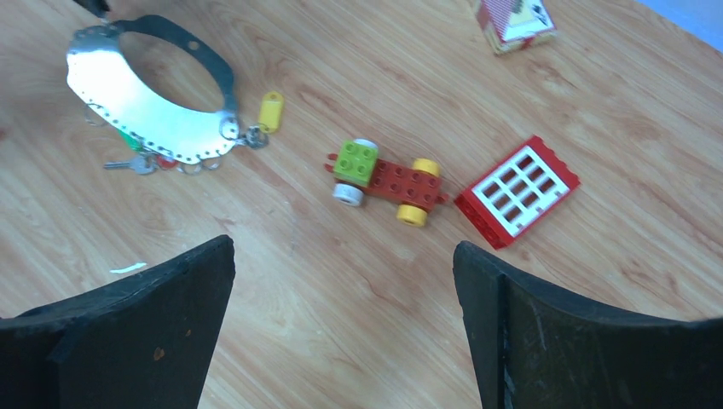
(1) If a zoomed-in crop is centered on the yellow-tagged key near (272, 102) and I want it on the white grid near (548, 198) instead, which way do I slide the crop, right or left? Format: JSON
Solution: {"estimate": "right"}
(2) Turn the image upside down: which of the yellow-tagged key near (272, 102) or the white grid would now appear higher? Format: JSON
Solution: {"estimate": "the white grid"}
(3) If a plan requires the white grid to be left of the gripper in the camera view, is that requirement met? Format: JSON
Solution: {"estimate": "no"}
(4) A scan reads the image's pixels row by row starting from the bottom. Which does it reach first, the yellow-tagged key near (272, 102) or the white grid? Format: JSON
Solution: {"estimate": "the white grid"}
